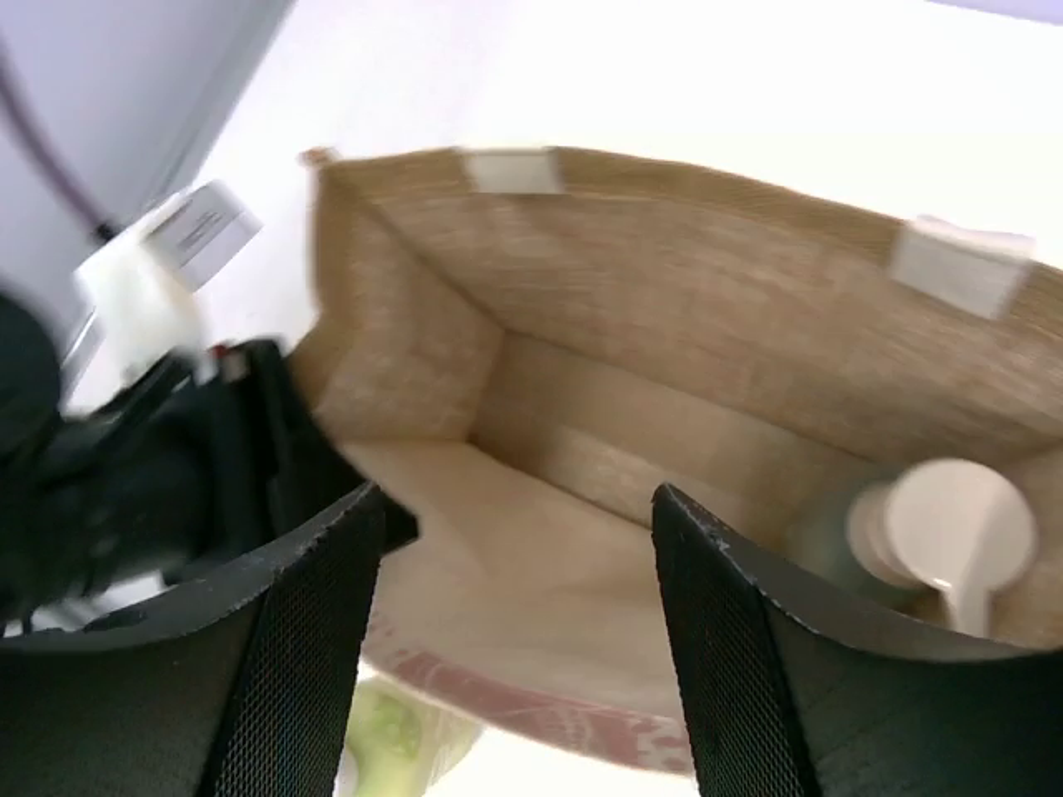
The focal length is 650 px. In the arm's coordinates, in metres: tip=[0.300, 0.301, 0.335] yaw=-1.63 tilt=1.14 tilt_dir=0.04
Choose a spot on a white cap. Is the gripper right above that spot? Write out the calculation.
White cap: at (934, 528)
Going straight down, the gripper lands at: (611, 545)
Gap right in the picture ≈ 0.129 m
Gap up in the picture ≈ -0.002 m
Picture right, in the arm's axes = (cos(yaw), sin(yaw)) = (cos(-1.63), sin(-1.63)) = (-0.059, -0.998)
Picture up, in the arm's axes = (-sin(yaw), cos(yaw)) = (0.998, -0.059)
Move = gap right × picture right + gap up × picture up = 0.129 × (-0.059, -0.998) + (-0.002) × (0.998, -0.059) = (-0.010, -0.129) m
New position = tip + move = (0.300, 0.301) + (-0.010, -0.129) = (0.290, 0.172) m
Length of the move = √((-0.010)² + (-0.129)²) = 0.129 m
Lined up (within 0.02 m)? 0.129 ≥ 0.02, so no
